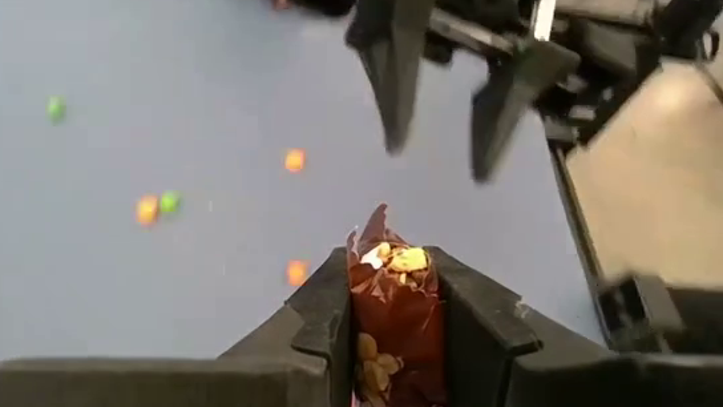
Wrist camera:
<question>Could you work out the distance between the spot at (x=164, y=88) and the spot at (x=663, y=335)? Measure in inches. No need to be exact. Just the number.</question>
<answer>19</answer>
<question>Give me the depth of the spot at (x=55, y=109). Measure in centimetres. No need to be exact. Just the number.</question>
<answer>39</answer>
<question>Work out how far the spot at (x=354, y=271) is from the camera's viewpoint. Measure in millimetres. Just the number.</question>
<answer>90</answer>
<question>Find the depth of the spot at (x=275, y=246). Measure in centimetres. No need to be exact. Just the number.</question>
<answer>35</answer>
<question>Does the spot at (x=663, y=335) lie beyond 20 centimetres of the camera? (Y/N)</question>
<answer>Y.</answer>
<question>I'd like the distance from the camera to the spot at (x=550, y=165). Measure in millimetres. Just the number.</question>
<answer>461</answer>
